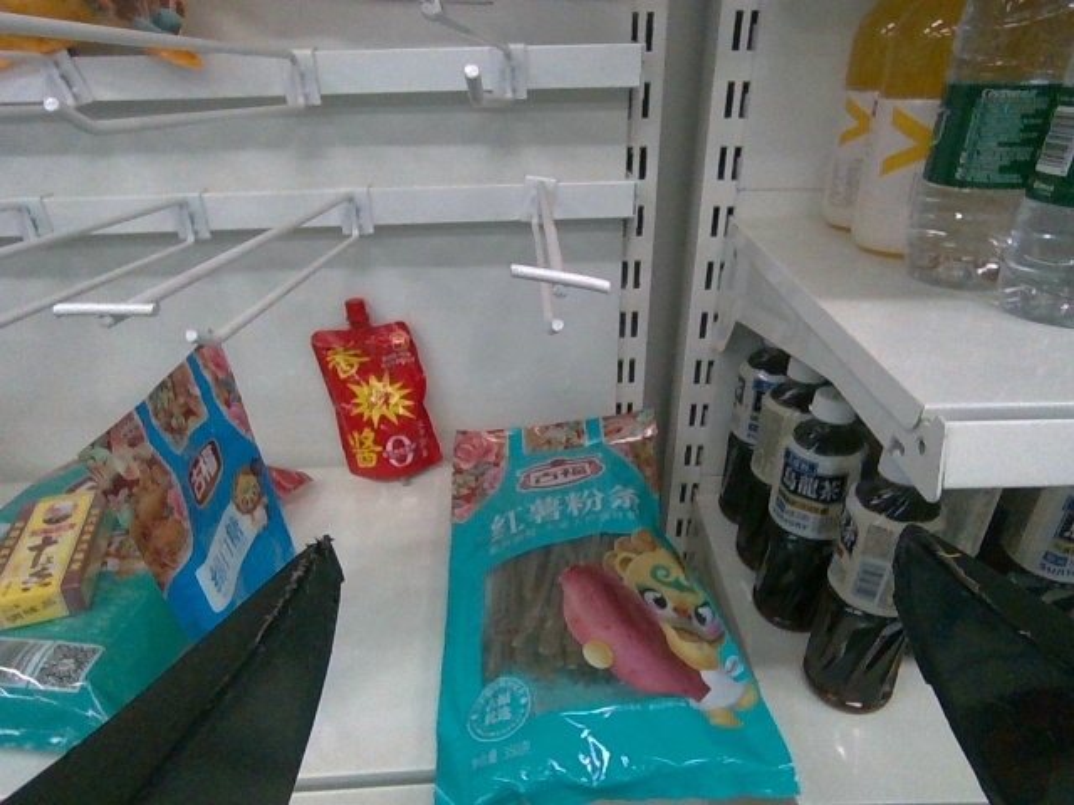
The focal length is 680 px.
In a pixel editor, which arrow, right or left, would you hold to drag a marker placed on the teal noodle packet at (598, 621) over to the red pouch? Answer in JSON.
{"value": "left"}
To crop the teal noodle packet at (598, 621) out of this picture while leaving the red pouch in, which edge, right or left, should the crop come from? Answer in JSON.
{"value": "right"}
